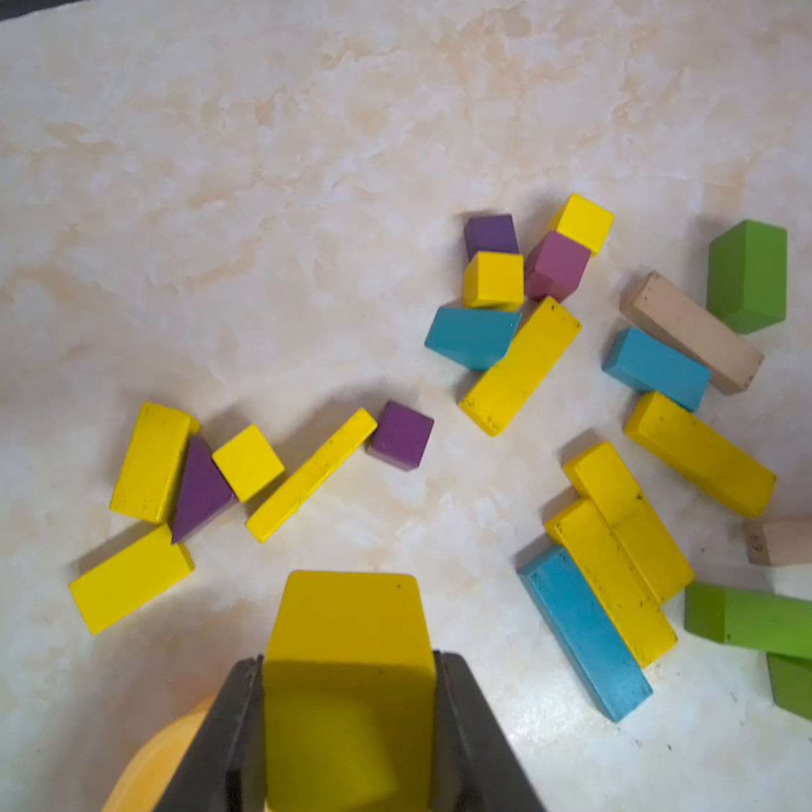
longest dimension the yellow block seen at (668, 431)
Use meters. Round it. Just the number. Answer: 0.10
0.02 m wide hole, the yellow block seen at (668, 431) pass or not
Reply YES or NO. Answer: NO
